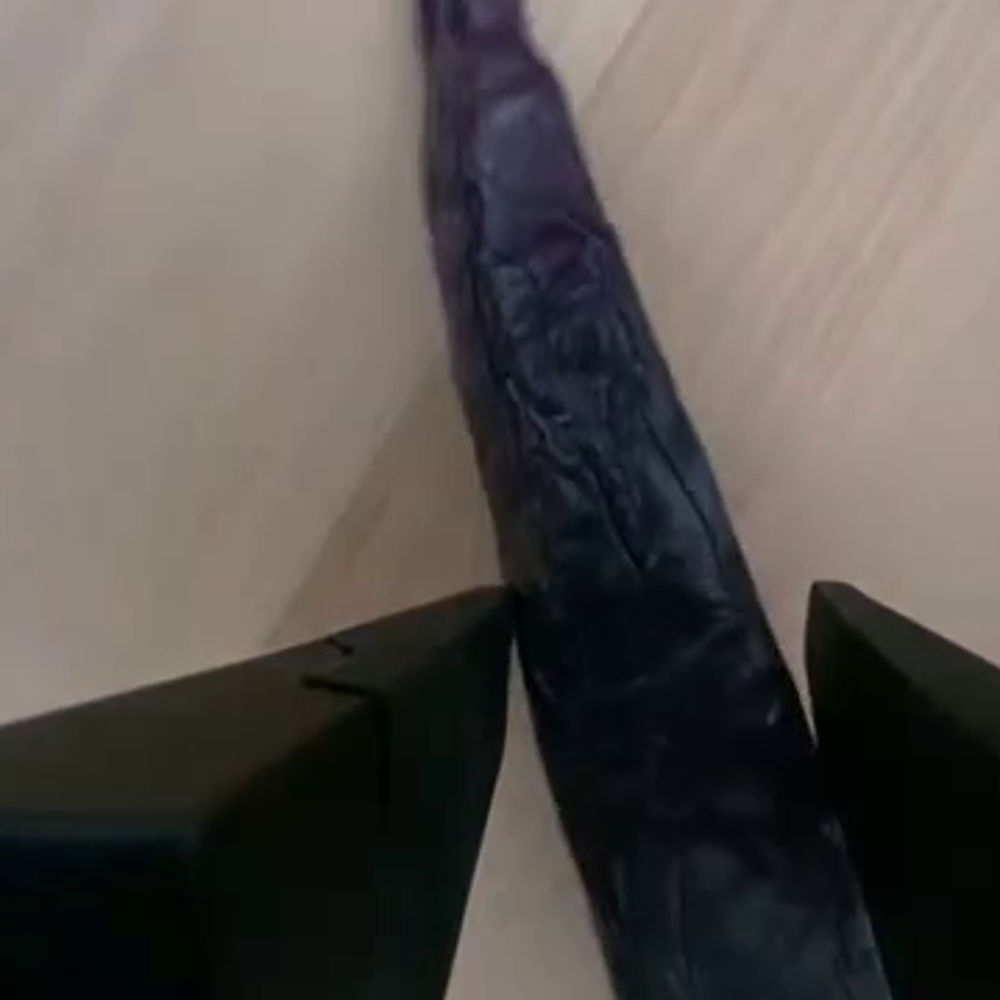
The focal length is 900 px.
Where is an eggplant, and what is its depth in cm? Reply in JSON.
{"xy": [703, 831], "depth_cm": 9.3}
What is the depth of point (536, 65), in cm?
10.7
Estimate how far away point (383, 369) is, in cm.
11.6
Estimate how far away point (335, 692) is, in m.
0.064
